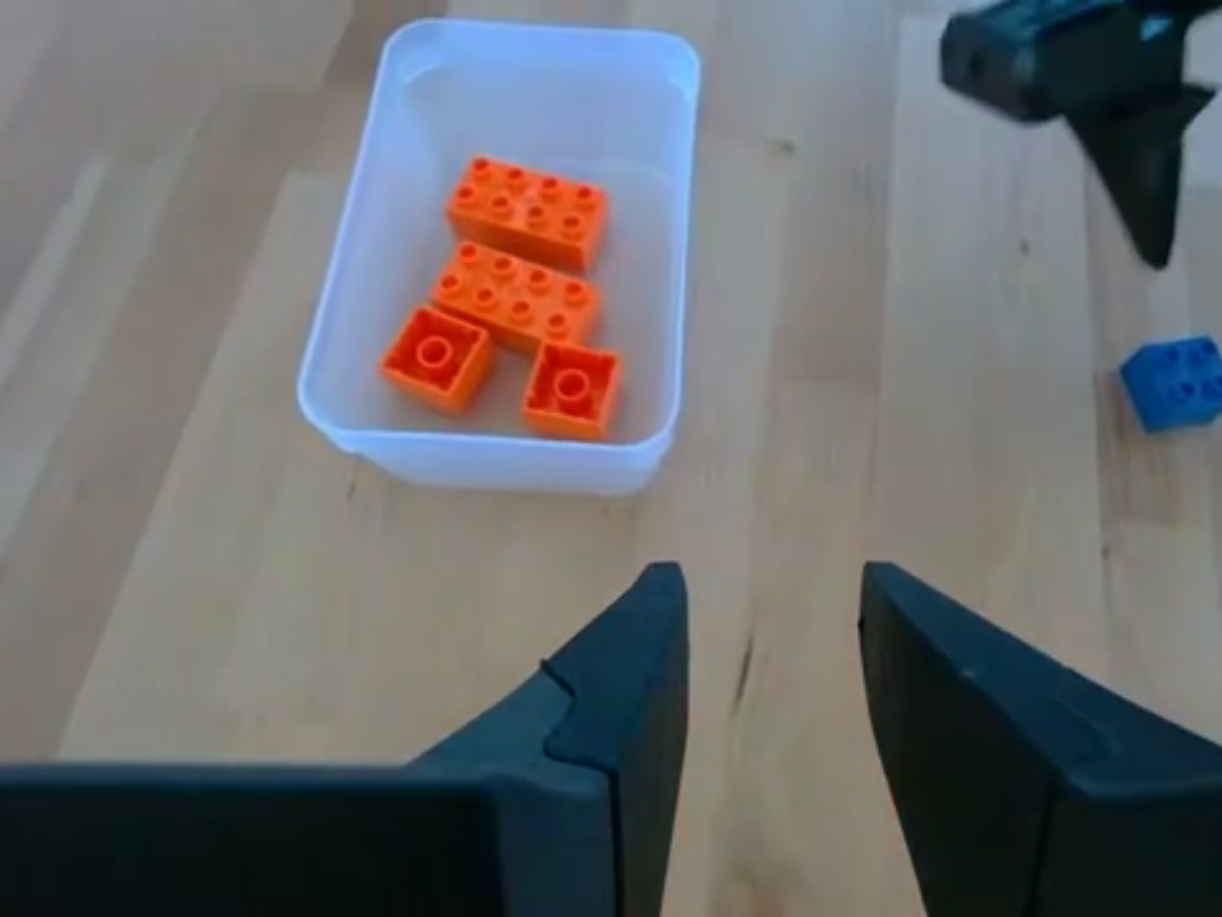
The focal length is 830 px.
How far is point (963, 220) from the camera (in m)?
0.391
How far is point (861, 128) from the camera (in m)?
0.410
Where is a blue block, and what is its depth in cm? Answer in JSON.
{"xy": [1174, 373], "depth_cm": 34.1}
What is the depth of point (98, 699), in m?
0.294
